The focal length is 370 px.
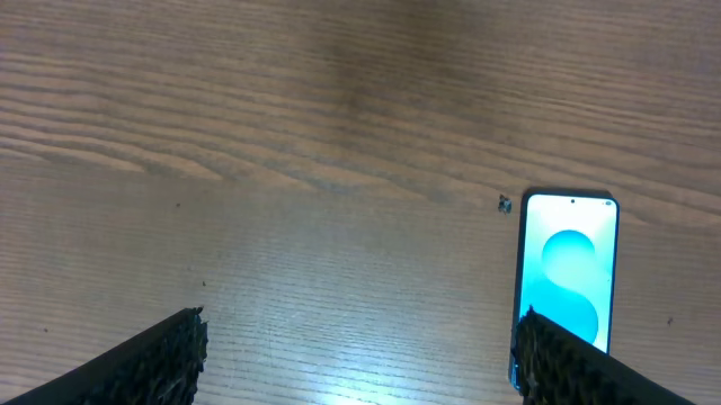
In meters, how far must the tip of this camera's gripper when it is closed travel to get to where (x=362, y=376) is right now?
0.220

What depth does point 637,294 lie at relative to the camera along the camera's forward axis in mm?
294

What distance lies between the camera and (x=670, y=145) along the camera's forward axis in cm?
29.5

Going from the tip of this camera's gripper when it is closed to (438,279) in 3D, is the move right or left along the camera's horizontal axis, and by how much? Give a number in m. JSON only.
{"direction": "right", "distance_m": 0.061}

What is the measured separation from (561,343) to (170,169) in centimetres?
28.8

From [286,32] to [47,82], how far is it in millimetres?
189

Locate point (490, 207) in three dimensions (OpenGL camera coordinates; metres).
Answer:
(0.101, -0.004, -0.291)

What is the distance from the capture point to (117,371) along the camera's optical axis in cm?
6.4

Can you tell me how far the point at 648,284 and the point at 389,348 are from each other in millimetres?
217

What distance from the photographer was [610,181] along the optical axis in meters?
0.293

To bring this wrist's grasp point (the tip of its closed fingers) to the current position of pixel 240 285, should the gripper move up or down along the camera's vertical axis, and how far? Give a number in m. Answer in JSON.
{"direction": "down", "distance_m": 0.031}

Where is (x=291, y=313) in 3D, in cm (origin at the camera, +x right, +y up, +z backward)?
(-5.7, -8.7, -28.7)

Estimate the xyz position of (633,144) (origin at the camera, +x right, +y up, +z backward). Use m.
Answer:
(0.219, 0.047, -0.294)

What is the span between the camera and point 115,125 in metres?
0.283

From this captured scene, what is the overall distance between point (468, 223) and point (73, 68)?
13.05 inches

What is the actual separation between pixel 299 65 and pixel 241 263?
0.530 ft

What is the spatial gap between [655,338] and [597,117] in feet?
0.610

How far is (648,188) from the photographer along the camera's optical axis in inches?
11.58

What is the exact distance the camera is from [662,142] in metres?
0.295

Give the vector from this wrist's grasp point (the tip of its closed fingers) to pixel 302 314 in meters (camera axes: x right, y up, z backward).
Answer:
(-0.047, -0.054, -0.192)

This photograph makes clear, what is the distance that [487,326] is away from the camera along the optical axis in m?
0.291

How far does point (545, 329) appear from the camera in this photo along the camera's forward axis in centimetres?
8.4
